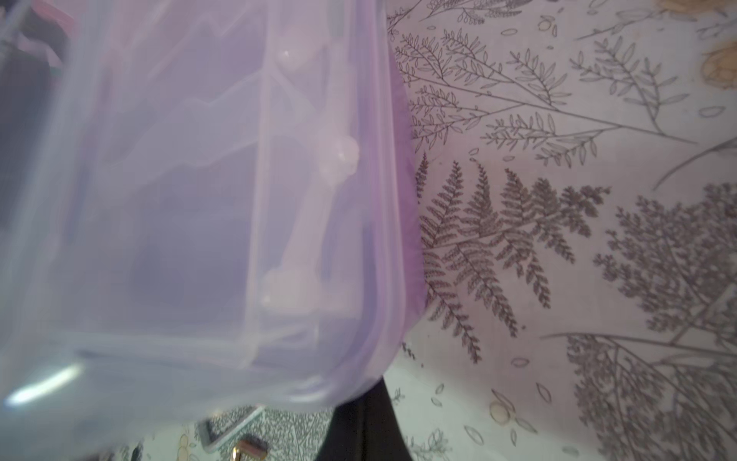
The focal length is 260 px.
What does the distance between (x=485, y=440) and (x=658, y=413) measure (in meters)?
0.060

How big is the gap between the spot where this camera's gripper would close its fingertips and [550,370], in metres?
0.078

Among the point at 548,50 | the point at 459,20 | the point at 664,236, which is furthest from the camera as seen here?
the point at 459,20

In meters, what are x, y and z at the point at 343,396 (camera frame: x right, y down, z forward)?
(-0.006, 0.049, 0.078)

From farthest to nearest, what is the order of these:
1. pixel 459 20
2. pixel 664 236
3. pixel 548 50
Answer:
pixel 459 20 → pixel 548 50 → pixel 664 236

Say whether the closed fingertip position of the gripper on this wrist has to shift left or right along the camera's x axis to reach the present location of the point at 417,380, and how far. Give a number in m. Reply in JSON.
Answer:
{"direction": "right", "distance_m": 0.027}

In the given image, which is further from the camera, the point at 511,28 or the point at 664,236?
the point at 511,28

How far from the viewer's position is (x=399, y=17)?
0.590 ft

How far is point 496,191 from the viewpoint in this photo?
0.129m

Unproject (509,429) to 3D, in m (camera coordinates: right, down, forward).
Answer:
(0.060, 0.079, 0.107)

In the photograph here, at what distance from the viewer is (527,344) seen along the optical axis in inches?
4.34

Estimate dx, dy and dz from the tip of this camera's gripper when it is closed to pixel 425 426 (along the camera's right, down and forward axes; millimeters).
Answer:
(30, 37, 25)

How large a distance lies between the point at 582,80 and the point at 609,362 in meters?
0.118

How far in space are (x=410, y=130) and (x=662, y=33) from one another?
116 millimetres

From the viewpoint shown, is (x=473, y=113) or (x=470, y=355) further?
(x=473, y=113)

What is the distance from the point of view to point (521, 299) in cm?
11.5

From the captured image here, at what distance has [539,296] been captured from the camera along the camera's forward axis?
0.369ft

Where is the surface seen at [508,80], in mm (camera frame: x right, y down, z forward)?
(78, -73, 140)

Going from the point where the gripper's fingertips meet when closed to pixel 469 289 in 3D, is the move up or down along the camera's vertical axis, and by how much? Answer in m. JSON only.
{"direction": "up", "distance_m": 0.021}

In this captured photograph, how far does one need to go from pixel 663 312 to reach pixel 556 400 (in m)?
0.050

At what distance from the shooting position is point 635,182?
0.108 m

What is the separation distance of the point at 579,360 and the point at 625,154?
0.084 meters

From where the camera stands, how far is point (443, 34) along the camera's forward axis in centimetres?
16.3

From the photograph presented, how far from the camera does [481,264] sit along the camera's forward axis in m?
0.125

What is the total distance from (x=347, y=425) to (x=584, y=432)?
0.097 meters

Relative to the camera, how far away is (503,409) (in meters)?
0.109

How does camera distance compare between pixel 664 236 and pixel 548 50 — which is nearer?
pixel 664 236
